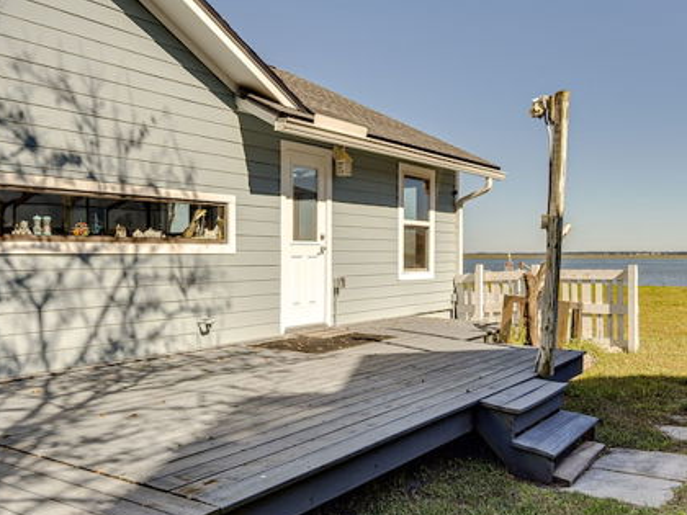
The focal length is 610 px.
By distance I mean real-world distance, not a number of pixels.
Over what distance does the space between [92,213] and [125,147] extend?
2.12 ft

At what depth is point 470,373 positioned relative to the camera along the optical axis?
4976mm

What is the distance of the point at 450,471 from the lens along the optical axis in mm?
3936

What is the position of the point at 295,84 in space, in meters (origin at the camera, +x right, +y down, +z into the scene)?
(-0.72, -2.62, 9.12)

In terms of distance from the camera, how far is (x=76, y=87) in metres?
5.02

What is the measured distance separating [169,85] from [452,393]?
12.6ft

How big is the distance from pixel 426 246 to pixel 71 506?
7.79 metres

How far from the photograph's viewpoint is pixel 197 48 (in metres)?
5.99

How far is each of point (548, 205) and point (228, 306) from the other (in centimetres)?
336

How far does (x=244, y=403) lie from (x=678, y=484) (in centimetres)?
266

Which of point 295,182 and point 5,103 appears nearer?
point 5,103

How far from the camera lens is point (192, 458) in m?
2.83

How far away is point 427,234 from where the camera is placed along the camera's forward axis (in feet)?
31.6

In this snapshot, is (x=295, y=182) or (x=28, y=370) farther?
(x=295, y=182)

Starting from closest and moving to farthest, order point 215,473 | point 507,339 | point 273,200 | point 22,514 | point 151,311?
1. point 22,514
2. point 215,473
3. point 151,311
4. point 273,200
5. point 507,339

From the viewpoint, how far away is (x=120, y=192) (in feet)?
17.5

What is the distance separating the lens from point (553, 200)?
191 inches

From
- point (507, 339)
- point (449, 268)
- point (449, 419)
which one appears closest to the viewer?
point (449, 419)

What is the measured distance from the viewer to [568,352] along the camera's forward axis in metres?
5.82

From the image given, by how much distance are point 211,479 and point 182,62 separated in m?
4.50

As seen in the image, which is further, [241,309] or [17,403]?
[241,309]

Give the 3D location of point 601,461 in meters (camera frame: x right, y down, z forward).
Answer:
(1.76, 1.39, 4.15)

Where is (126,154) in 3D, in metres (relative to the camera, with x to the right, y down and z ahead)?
(-1.91, -0.91, 5.40)
